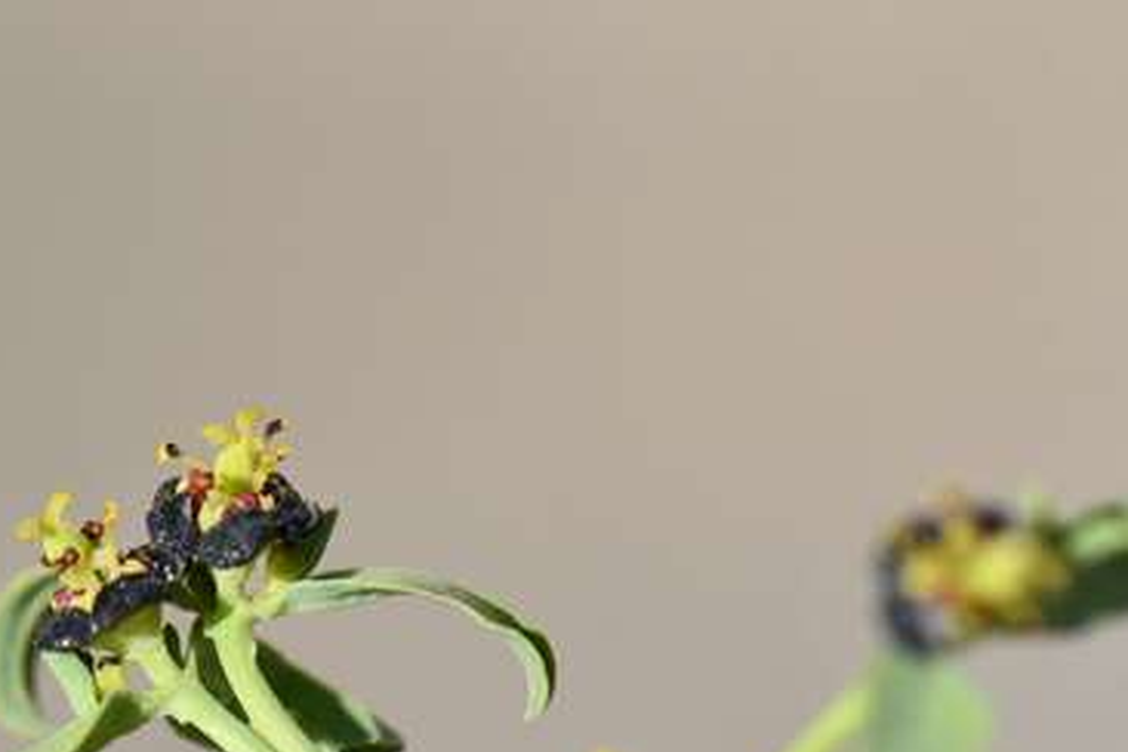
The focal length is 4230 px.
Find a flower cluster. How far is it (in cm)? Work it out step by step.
Pixel: (174, 528)
Edges: (38, 630), (288, 454)
Apparent size = √((288 − 38)² + (630 − 454)²) = 306 px
Actual size ≈ 1.0 cm
Depth = focal length × actual size ÷ apparent size = 4230 × 1.0 ÷ 306 = 13.8 cm
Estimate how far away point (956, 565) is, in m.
0.101
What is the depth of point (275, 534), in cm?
14.0
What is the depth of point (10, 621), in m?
0.150
